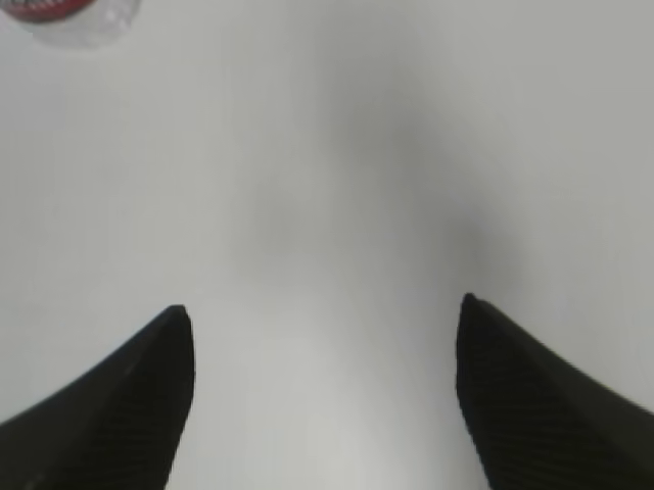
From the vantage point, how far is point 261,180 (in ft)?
0.90

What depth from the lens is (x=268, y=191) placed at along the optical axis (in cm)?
27.2

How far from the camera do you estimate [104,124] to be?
0.28 metres

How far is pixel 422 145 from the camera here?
0.886ft

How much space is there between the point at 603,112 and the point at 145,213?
250 mm

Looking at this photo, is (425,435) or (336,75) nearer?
(425,435)

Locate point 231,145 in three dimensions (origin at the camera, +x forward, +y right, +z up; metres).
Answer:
(0.277, -0.054, 0.045)

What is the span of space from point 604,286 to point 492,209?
66 millimetres

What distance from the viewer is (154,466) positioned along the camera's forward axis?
0.09 m

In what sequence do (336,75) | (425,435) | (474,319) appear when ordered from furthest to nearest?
(336,75), (425,435), (474,319)

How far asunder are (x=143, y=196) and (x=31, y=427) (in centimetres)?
21.9

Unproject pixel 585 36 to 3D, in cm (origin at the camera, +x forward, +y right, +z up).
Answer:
(27.4, 13.8, 10.3)

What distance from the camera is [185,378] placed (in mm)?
109

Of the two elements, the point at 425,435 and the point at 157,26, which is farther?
the point at 157,26

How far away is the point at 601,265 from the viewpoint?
255 millimetres

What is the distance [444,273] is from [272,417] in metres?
0.11

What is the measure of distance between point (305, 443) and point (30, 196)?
0.657 feet

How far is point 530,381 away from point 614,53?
250 mm

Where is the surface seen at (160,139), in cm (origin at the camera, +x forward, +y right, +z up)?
(28.0, -9.4, 4.8)

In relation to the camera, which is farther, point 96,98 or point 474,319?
point 96,98

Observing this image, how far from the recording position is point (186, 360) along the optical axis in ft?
0.36

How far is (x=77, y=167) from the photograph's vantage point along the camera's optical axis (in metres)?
0.28

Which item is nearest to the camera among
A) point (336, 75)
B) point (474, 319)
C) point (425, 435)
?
point (474, 319)
